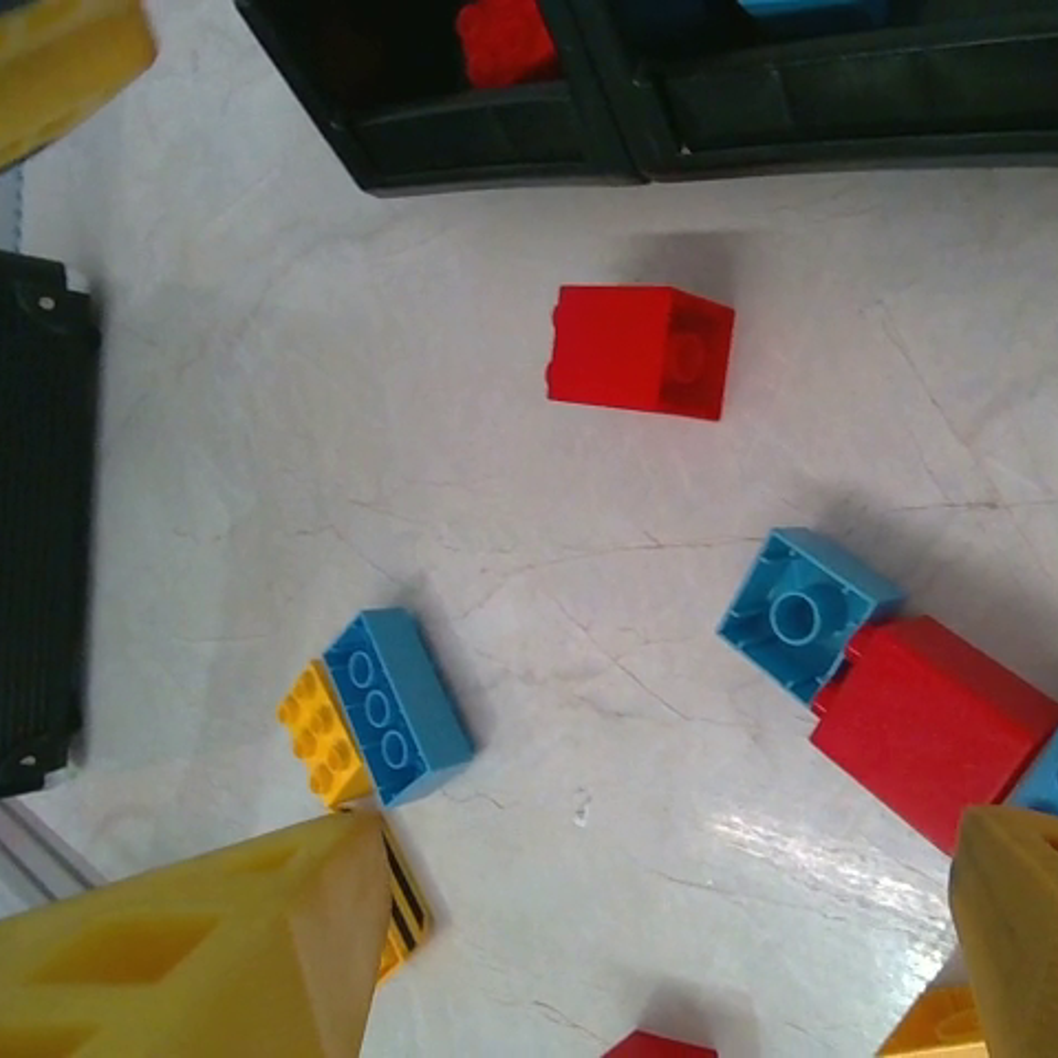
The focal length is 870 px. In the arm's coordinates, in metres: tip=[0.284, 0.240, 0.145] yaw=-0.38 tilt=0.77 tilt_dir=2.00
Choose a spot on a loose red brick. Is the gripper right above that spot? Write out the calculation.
Loose red brick: pixel (933, 728)
Where the gripper would land: (955, 717)
Offset right in the image ≈ -0.005 m
Offset up in the image ≈ -0.003 m
Image right, in the arm's axes = (cos(yaw), sin(yaw)) = (cos(-0.38), sin(-0.38)) = (0.929, -0.371)
Image up, in the arm's axes = (-sin(yaw), cos(yaw)) = (0.371, 0.929)
Move = offset right * image right + offset up * image up = -0.005 * (0.929, -0.371) + (-0.003) * (0.371, 0.929) = (-0.006, -0.001) m
New position = tip + move = (0.284, 0.240) + (-0.006, -0.001) = (0.278, 0.239) m
Length of the move = sqrt((-0.006)^2 + (-0.001)^2) = 0.006 m
Lined up (within 0.02 m)? 0.006 < 0.02, so yes
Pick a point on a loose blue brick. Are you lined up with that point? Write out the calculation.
Loose blue brick: pixel (807, 611)
Where the gripper would land: (955, 717)
Offset right in the image ≈ -0.041 m
Offset up in the image ≈ 0.020 m
Image right, in the arm's axes = (cos(yaw), sin(yaw)) = (cos(-0.38), sin(-0.38)) = (0.929, -0.371)
Image up, in the arm's axes = (-sin(yaw), cos(yaw)) = (0.371, 0.929)
Move = offset right * image right + offset up * image up = -0.041 * (0.929, -0.371) + 0.020 * (0.371, 0.929) = (-0.031, 0.034) m
New position = tip + move = (0.284, 0.240) + (-0.031, 0.034) = (0.253, 0.274) m
Length of the move = sqrt((-0.031)^2 + 0.034^2) = 0.046 m
Lined up (within 0.02 m)? 0.046 >= 0.02, so no
